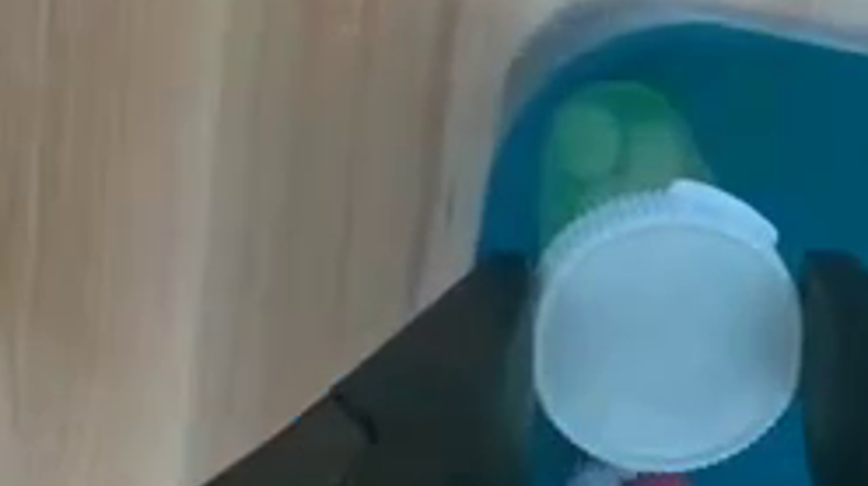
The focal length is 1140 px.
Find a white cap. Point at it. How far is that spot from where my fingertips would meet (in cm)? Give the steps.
Where the fingertips would meet: pixel (673, 295), depth ≈ 10.9 cm
White cap: pixel (666, 361), depth ≈ 10.0 cm
Ahead = object depth − fingertip depth = 10.0 − 10.9 = -0.9 cm
Right of the fingertips ≈ -0.1 cm
Down from the fingertips ≈ 0.4 cm
Total distance = √(ahead² + right² + down²) = √((-0.9)² + (-0.1)² + 0.4²) = 1.0 cm
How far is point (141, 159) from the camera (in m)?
0.172
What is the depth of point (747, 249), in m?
0.098
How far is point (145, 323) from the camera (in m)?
0.179
